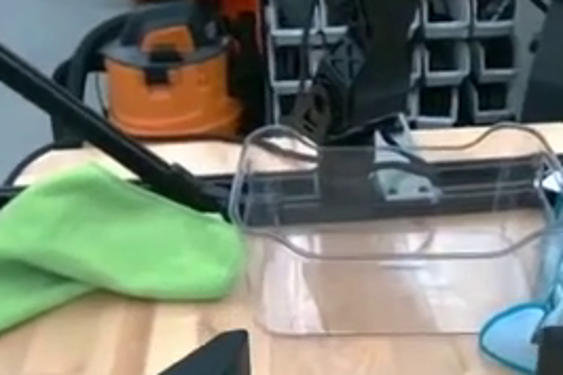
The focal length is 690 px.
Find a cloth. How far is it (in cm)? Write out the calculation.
Position in the image: (85, 236)
Edges: (80, 169), (102, 289)
Size in the image = sqrt((102 - 80)^2 + (289 - 169)^2) = 122 px
True size: about 10.3 cm
Depth = focal length * true size / size in the image = 690 * 10.3 / 122 = 58.3 cm
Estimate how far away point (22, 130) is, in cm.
245.2
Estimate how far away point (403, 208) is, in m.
0.64
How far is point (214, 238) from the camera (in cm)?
58.8
